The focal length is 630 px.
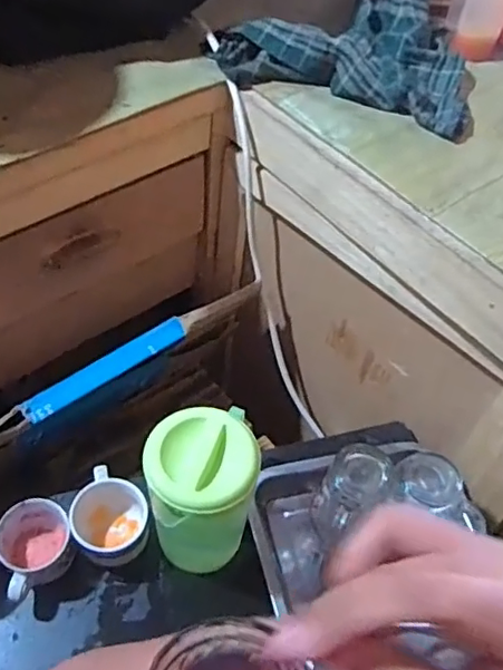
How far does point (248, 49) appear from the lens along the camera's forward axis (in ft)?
2.70

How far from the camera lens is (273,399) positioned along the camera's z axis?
3.742 feet

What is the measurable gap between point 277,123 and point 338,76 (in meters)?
0.09

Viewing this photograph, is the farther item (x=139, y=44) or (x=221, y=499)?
(x=139, y=44)

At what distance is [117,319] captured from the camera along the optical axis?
1.03m

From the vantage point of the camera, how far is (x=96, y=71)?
0.81 metres

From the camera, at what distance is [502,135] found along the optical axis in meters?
0.78

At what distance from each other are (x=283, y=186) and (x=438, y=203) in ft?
0.73

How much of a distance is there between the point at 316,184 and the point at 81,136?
0.28 metres

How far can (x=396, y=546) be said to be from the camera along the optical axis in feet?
0.74

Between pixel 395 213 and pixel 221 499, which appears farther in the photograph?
pixel 395 213

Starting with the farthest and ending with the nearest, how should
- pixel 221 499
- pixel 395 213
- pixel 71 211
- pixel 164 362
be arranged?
pixel 164 362 → pixel 71 211 → pixel 395 213 → pixel 221 499

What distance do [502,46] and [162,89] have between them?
469mm

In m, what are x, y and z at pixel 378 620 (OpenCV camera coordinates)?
(0.038, 0.087, 0.187)

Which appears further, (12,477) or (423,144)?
(12,477)

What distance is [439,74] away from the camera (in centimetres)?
82.5

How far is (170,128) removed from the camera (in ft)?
2.63

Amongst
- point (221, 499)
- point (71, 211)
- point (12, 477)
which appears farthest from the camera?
point (12, 477)

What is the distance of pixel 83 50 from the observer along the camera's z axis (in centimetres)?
81.3

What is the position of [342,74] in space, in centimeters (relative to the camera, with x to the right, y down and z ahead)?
(10.7, -31.2, 78.9)

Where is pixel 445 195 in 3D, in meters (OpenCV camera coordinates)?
(0.202, -0.145, 0.690)

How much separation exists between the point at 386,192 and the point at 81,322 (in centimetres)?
49.8

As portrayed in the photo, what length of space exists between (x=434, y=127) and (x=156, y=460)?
506mm
